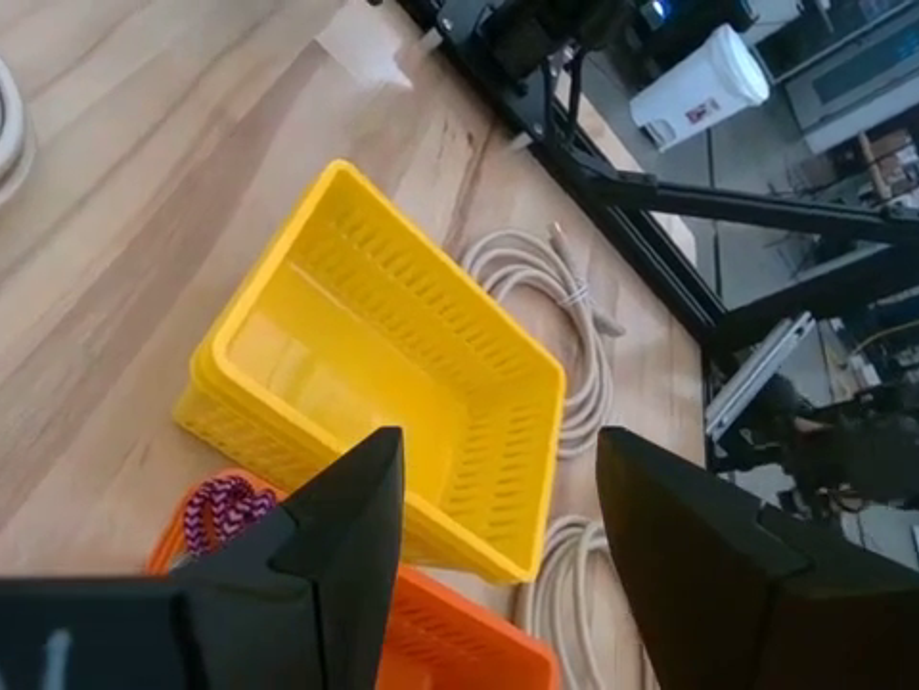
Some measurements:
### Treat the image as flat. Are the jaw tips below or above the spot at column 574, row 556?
above

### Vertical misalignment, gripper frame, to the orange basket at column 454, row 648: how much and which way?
13 cm down

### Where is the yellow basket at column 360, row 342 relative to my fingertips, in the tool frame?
5 cm to the left, then 5 cm down, then 19 cm forward

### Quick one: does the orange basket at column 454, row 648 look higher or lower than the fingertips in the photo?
lower

